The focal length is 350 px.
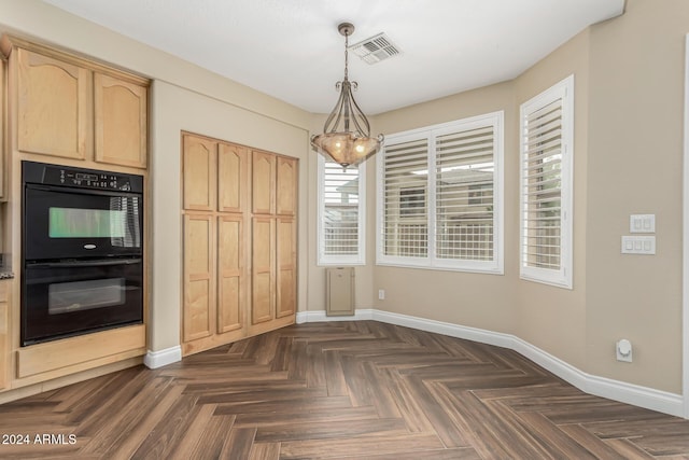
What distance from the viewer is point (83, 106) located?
2.74 m

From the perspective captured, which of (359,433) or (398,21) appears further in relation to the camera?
(398,21)

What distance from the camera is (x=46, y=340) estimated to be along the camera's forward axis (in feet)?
8.41

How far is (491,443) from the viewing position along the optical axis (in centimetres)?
203

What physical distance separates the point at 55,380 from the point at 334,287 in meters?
2.90

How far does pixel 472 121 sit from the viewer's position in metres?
3.88

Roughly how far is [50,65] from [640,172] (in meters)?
4.38

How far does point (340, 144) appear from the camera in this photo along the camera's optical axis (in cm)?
267

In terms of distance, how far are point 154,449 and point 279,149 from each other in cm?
324

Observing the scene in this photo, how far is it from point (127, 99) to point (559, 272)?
3997 millimetres

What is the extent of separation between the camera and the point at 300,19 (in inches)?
104

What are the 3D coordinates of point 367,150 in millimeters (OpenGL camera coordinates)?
(186, 639, -2789)

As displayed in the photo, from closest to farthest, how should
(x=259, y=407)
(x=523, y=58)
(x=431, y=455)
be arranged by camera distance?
(x=431, y=455)
(x=259, y=407)
(x=523, y=58)

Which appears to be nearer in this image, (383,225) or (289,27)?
(289,27)

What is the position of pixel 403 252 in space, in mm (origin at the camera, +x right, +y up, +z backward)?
(752, -290, -4457)

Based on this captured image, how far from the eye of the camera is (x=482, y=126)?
3.82 metres

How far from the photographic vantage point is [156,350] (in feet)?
10.2

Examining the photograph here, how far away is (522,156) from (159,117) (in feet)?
11.4

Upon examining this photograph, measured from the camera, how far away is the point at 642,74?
2.46 meters

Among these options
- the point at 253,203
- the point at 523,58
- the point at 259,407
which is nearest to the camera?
the point at 259,407

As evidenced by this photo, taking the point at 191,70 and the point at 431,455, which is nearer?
the point at 431,455

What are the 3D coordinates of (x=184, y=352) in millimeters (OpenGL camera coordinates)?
(-1549, -1189, -3367)

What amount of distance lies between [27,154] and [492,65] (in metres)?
3.90
